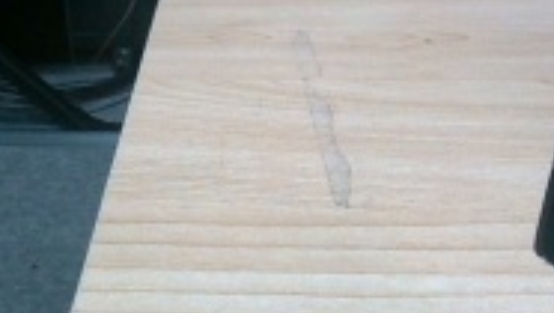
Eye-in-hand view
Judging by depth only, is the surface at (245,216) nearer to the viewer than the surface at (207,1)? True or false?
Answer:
True.
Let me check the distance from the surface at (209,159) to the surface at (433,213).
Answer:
3.1 inches
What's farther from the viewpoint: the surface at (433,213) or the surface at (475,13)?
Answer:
It's the surface at (475,13).
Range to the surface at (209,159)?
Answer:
The surface at (209,159) sits about 9.5 inches away.
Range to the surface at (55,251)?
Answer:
Maybe 42.9 inches.
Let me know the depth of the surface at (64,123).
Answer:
It's roughly 53.7 inches from the lens.
